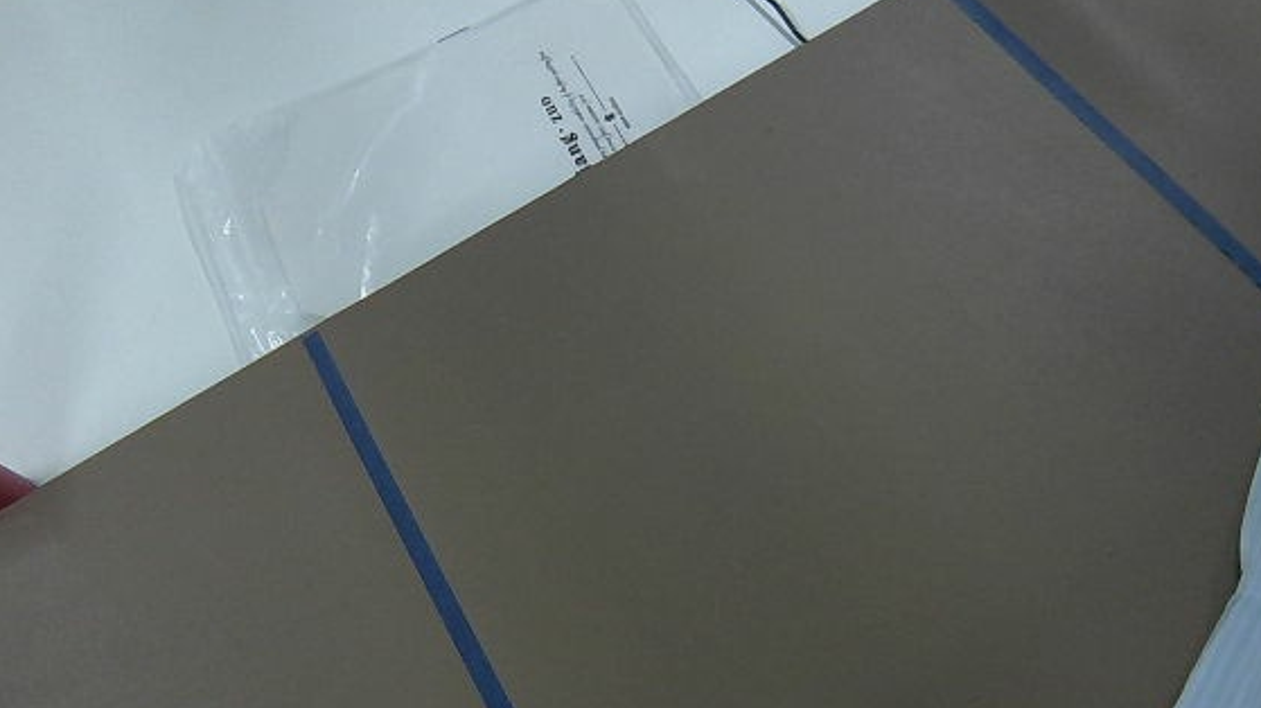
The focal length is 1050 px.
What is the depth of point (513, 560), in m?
0.489
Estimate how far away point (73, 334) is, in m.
0.713
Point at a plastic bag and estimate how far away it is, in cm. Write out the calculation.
Pixel: (321, 199)
Edges: (204, 265), (639, 14)
Size in pixels = √((639 - 204)² + (265 - 14)²) = 502 px
True size ≈ 35.2 cm
Distance = focal length · true size / size in pixels = 1050 · 35.2 / 502 = 73.6 cm
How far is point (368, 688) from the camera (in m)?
0.475
